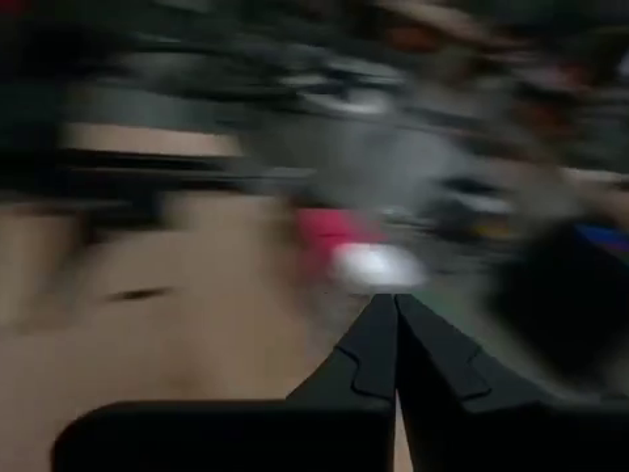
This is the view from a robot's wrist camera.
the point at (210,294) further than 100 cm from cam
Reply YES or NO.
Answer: NO.
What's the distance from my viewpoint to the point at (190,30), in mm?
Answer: Approx. 2632 mm.
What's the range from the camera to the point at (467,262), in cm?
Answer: Approx. 242.3 cm.
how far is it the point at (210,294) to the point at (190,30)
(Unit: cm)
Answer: Approx. 252.7 cm.
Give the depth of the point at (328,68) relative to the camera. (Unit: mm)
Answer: Approx. 2742 mm.
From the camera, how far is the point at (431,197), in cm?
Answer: Approx. 294.2 cm.
